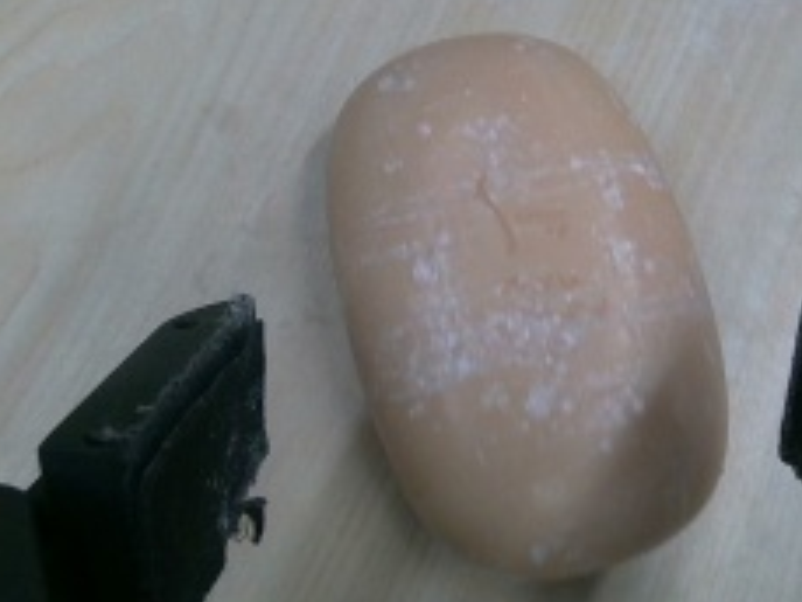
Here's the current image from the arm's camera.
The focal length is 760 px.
Measure the width of the soap seen at (x=523, y=285) from the image. Around 56 millimetres.
What is the longest measurement of the soap seen at (x=523, y=285)? Around 88 millimetres.
